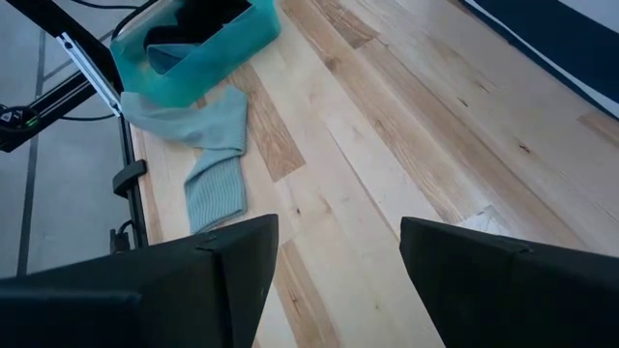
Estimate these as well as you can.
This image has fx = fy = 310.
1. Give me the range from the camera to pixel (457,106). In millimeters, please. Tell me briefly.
Somewhere near 340 mm.
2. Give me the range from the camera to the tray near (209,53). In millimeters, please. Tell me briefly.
Somewhere near 462 mm.
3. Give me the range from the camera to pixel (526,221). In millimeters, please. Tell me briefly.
Somewhere near 272 mm.
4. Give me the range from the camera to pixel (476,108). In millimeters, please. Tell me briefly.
Somewhere near 332 mm.
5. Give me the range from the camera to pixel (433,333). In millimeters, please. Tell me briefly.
Somewhere near 261 mm.
